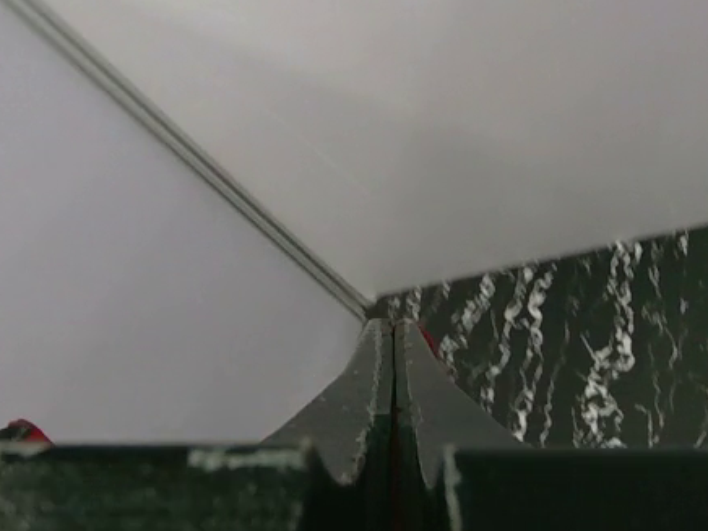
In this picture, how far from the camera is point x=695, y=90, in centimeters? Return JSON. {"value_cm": 66.5}
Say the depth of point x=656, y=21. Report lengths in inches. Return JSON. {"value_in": 24.5}
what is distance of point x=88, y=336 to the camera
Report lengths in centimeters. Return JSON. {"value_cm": 92.2}
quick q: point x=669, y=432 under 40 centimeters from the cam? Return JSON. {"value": false}
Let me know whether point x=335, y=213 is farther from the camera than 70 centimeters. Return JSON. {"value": true}
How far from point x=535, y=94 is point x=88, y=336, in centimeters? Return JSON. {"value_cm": 68.7}
